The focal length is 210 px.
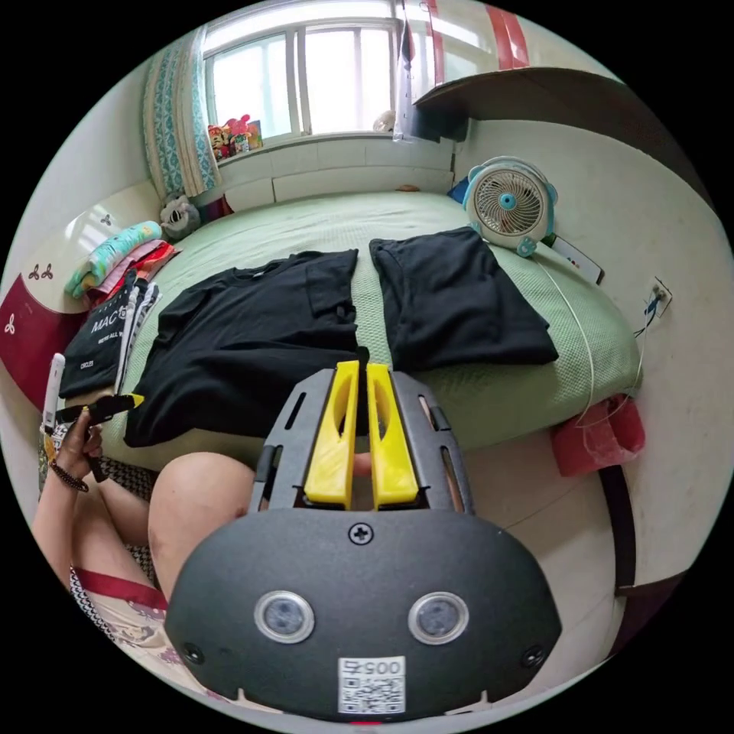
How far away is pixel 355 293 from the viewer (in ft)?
1.435

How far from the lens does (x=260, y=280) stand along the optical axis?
0.502 metres

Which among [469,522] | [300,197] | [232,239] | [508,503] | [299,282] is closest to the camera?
[469,522]

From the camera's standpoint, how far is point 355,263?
50.6 centimetres

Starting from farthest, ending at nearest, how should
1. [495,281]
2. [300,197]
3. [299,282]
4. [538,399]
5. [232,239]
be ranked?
[300,197], [232,239], [299,282], [495,281], [538,399]

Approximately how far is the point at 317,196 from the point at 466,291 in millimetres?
1661

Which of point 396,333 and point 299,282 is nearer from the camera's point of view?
point 396,333

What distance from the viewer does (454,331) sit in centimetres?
30.2

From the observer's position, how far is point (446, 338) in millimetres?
297

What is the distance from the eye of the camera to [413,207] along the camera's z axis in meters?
0.964

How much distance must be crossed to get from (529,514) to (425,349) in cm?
89.9

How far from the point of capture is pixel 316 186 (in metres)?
1.344

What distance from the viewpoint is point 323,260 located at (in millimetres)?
533

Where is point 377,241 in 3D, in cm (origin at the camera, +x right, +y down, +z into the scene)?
(2.4, -35.5, 52.3)

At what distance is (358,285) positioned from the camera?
453 millimetres

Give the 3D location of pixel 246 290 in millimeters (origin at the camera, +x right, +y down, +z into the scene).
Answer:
(-315, -211, 478)

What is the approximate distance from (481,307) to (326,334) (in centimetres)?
26.5

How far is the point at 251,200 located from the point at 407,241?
68.57 inches

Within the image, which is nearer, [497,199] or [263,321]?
[263,321]

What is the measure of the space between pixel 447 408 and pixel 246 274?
24.72 inches

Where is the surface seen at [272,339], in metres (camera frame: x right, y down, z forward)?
(-0.173, -0.058, 0.361)

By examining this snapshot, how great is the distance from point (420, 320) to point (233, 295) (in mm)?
473

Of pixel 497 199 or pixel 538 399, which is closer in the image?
pixel 538 399
